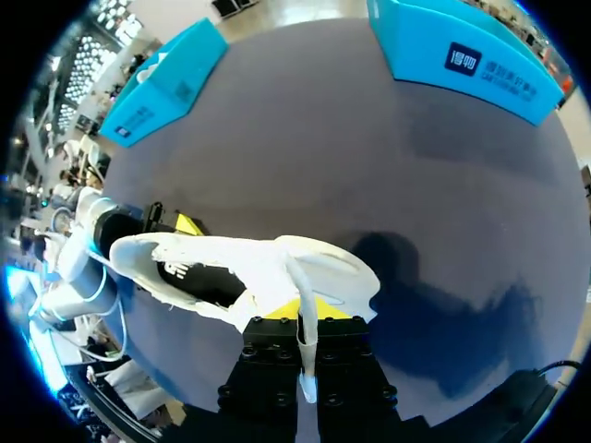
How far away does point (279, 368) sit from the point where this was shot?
around 0.060 metres
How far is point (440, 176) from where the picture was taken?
around 0.184 metres
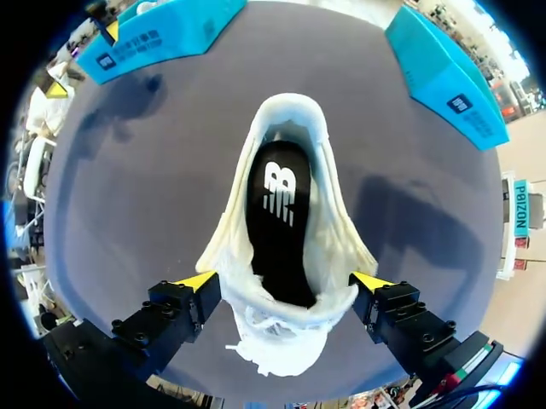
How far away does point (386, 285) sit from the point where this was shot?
around 0.075 metres
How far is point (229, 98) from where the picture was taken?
around 0.210 metres
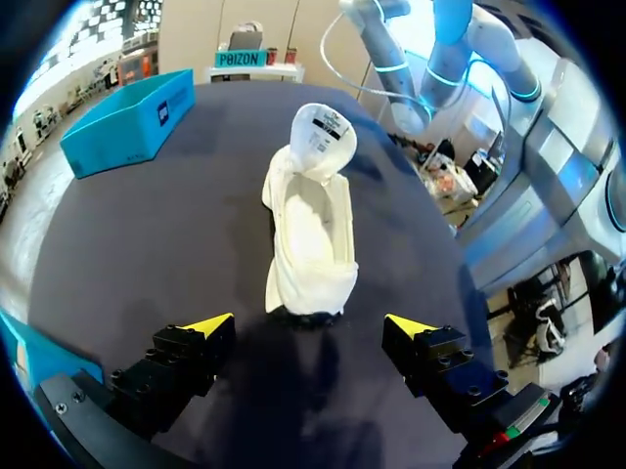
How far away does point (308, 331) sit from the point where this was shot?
around 0.226 metres
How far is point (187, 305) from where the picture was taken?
around 0.209 metres
